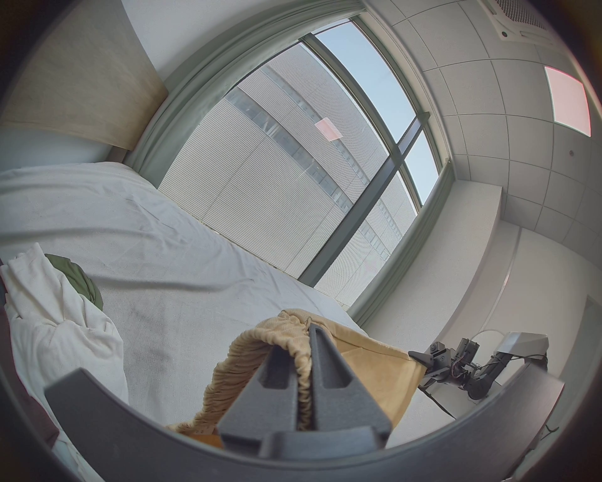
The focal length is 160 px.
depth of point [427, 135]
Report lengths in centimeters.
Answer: about 158.8 centimeters
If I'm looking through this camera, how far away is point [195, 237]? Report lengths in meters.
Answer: about 0.644 meters
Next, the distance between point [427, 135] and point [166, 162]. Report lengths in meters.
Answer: about 2.793 meters
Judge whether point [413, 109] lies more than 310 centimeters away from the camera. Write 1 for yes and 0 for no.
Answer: 0
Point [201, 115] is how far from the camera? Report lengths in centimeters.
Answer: about 66.3 centimeters
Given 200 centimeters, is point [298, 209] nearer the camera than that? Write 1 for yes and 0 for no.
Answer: 1
